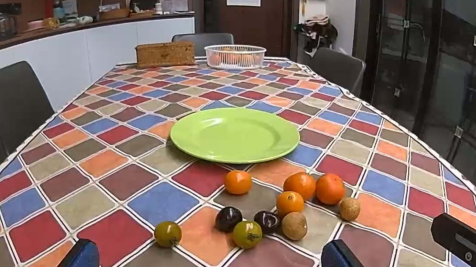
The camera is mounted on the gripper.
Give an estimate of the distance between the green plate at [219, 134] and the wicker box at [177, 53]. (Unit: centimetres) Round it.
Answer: ~75 cm.
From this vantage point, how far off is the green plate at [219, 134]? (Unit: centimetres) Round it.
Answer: ~48 cm.
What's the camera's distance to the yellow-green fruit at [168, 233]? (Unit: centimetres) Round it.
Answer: ~26 cm.
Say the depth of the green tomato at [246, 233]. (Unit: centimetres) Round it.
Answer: ~25 cm.
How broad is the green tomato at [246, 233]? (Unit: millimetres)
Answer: ~29 mm.
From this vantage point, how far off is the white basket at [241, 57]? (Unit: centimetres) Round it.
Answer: ~102 cm.
